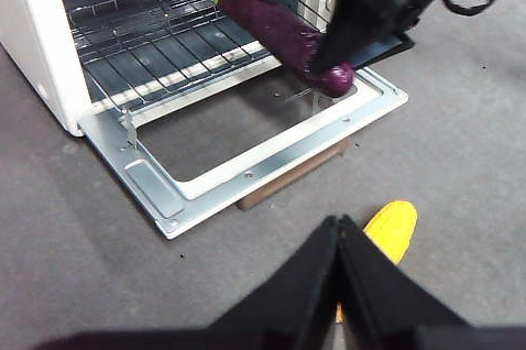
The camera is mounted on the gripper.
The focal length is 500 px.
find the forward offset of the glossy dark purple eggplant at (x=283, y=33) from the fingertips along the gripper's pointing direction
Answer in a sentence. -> To be level with the glossy dark purple eggplant at (x=283, y=33), the gripper must still advance 0.343 m.
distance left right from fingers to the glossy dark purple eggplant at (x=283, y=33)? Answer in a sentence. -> The lateral shift required before the jaws line up with the glossy dark purple eggplant at (x=283, y=33) is 0.049 m to the left.
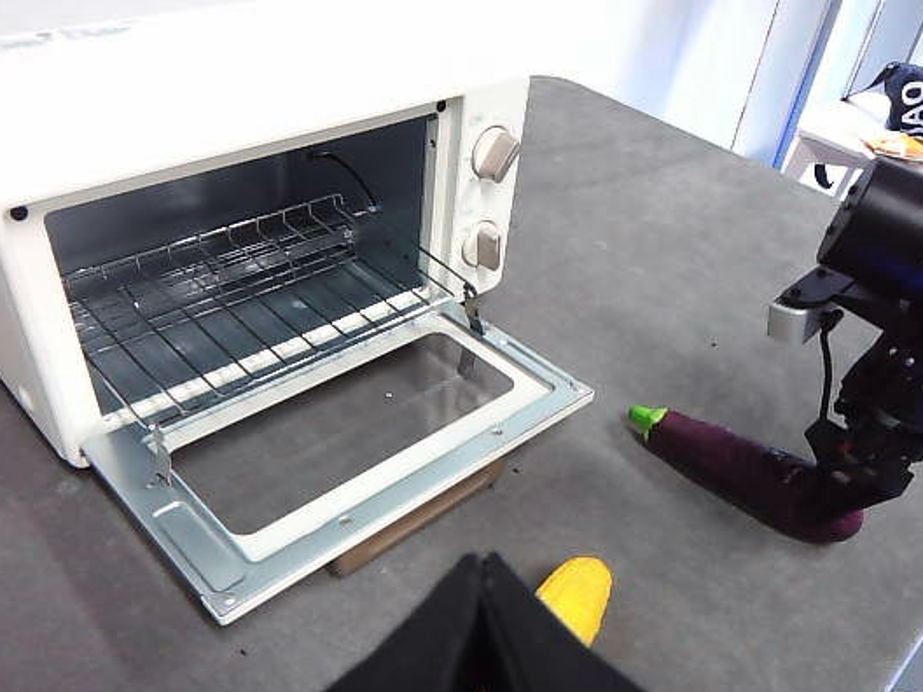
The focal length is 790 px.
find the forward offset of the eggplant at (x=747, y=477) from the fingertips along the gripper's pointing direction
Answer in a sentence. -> To be level with the eggplant at (x=747, y=477), the gripper must still advance 0.381 m.
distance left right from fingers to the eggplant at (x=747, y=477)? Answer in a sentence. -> The lateral shift required before the jaws line up with the eggplant at (x=747, y=477) is 0.178 m to the right.
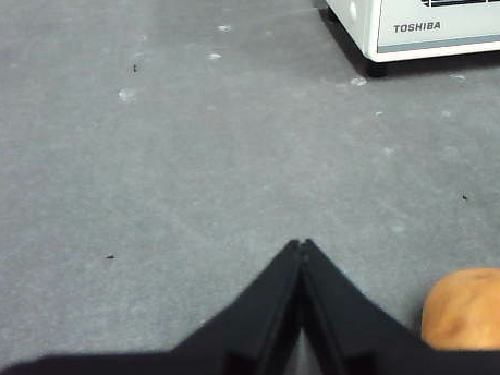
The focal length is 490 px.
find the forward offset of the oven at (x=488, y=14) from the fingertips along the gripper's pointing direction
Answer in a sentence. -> To be level with the oven at (x=488, y=14), the gripper must still advance 0.330 m.
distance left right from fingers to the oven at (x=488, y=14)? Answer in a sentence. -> The lateral shift required before the jaws line up with the oven at (x=488, y=14) is 0.158 m to the right.
